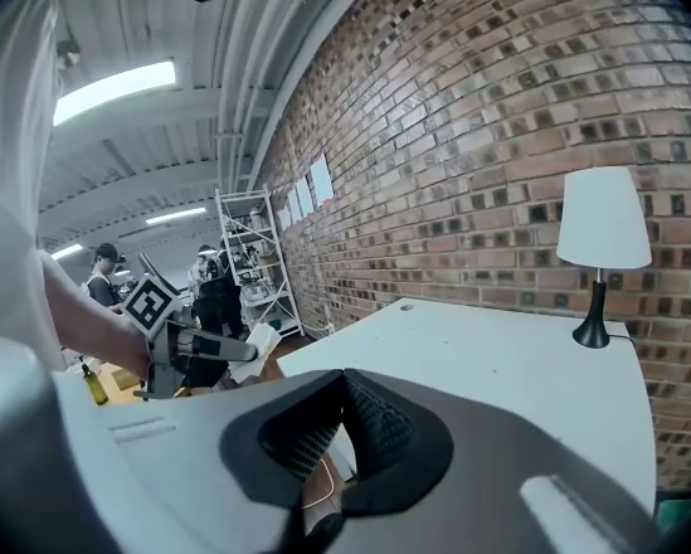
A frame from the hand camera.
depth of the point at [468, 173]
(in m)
0.491 meters
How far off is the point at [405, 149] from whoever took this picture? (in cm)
63.9 centimeters
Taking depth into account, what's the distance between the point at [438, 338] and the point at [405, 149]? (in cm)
68.2 centimeters
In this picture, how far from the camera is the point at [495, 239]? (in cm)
48.7 centimeters
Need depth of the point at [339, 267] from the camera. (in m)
1.283 meters
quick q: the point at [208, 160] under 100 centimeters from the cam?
no
